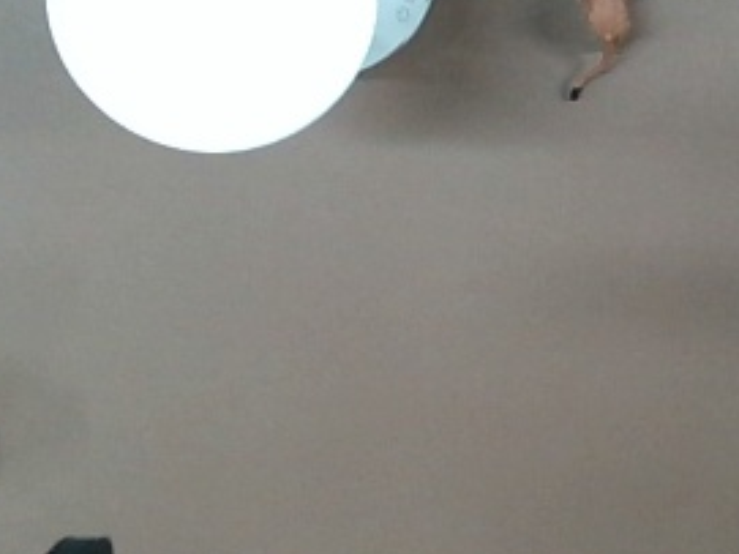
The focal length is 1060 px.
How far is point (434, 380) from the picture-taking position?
64.6 centimetres

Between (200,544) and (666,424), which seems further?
(200,544)

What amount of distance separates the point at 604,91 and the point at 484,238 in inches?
4.34

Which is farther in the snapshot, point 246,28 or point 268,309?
point 268,309

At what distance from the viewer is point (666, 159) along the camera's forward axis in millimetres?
590

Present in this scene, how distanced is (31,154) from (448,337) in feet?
0.88

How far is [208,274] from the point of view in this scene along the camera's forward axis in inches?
25.54

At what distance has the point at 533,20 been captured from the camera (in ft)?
1.91

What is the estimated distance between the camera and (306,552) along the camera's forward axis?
27.12 inches

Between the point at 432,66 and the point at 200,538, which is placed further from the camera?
the point at 200,538

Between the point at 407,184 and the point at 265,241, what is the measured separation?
92 mm

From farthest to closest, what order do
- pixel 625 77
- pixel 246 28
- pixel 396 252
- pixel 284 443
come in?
pixel 284 443 > pixel 396 252 > pixel 625 77 > pixel 246 28

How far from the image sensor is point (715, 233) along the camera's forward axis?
0.60 metres

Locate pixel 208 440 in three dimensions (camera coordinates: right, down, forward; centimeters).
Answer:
(-9.8, 10.0, 67.8)

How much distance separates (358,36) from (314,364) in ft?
1.01

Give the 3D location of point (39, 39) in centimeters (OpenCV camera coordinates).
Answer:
(-18.8, -13.7, 62.5)

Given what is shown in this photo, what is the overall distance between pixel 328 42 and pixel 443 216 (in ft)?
0.82

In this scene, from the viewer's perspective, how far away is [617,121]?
589 millimetres

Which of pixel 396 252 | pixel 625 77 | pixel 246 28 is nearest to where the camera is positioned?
pixel 246 28

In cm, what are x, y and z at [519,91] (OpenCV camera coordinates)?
(8.6, -10.6, 59.3)

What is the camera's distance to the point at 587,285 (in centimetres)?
61.6

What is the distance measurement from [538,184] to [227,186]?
0.18m

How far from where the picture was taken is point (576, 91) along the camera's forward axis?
58.6 centimetres
